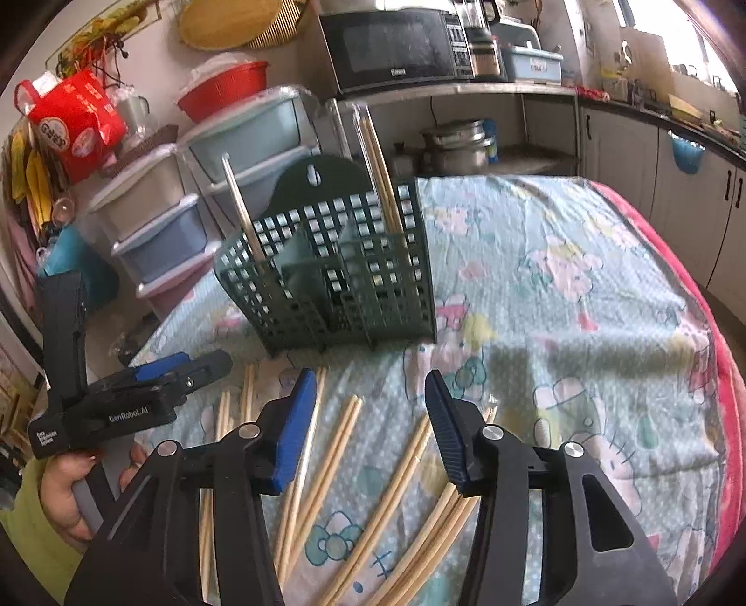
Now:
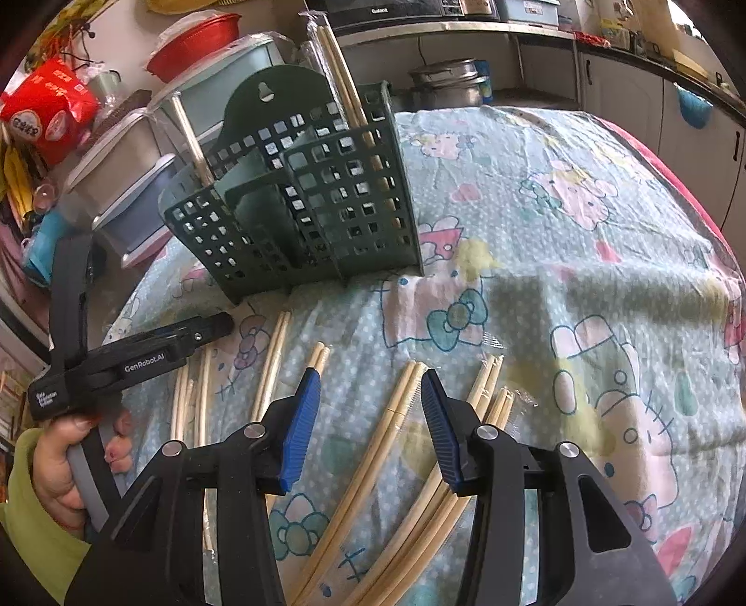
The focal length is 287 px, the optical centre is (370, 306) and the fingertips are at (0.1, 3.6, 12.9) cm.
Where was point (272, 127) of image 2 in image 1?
[316, 206]
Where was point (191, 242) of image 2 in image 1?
[241, 300]
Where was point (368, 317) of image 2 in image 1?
[393, 376]
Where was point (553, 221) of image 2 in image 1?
[543, 296]
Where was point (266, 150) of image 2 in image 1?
[309, 226]
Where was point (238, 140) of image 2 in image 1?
[284, 211]
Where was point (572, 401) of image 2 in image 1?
[548, 440]
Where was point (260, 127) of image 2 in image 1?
[306, 205]
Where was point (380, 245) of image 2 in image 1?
[404, 320]
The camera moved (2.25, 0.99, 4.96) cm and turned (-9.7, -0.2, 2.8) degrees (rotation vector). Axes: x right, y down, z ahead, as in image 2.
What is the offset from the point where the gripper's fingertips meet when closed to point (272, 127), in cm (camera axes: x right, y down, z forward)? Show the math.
Match in image 1: (316, 206)
Lens distortion: too large to triangulate
Estimated depth ≈ 18.2 cm
Right of the camera ≈ -7.7 cm
Down from the camera ≈ -14.0 cm
Offset = (right, down, depth) − fingertips = (-7.7, -14.0, 18.2) − (0.1, 3.6, 12.9) = (-7.8, -17.6, 5.3) cm
Would closing now pinch that exact spot? no
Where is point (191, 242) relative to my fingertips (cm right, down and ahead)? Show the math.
Match in image 1: (241, 300)
Lens distortion: too large to triangulate
Estimated depth ≈ 18.8 cm
Right of the camera ≈ -13.9 cm
Down from the camera ≈ -5.0 cm
Offset = (right, down, depth) − fingertips = (-13.9, -5.0, 18.8) − (0.1, 3.6, 12.9) = (-14.0, -8.6, 5.9) cm
Would closing now pinch that exact spot? no
